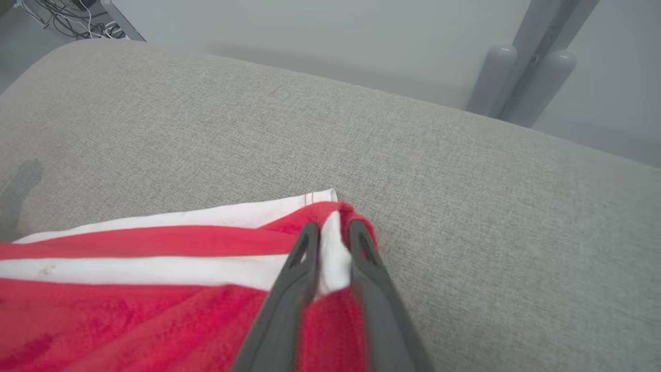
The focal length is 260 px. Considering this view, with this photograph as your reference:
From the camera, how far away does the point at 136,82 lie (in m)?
0.277

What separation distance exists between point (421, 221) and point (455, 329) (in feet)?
0.210

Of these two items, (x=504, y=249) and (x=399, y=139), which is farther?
(x=399, y=139)

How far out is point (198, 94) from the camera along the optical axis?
0.255 meters

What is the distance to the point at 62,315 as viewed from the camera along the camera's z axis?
0.143 m

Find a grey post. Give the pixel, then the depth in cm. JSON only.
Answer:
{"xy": [527, 66], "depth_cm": 34.9}

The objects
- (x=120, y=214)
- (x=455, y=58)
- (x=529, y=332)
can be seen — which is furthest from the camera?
(x=455, y=58)

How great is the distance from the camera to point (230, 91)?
0.254 metres

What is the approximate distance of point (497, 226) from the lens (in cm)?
16.3

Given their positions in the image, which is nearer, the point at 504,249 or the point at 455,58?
the point at 504,249

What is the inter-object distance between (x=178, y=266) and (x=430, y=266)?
0.149 meters

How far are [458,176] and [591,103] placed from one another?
1.168ft

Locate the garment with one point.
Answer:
(155,289)

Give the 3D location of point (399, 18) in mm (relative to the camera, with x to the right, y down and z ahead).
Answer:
(102, -243, 368)

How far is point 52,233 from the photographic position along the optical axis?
0.187 metres

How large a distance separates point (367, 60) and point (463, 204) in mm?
374

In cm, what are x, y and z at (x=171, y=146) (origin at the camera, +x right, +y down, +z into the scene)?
(-13.9, -3.3, 22.0)

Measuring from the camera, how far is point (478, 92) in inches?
16.11

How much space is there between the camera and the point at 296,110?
0.230 m
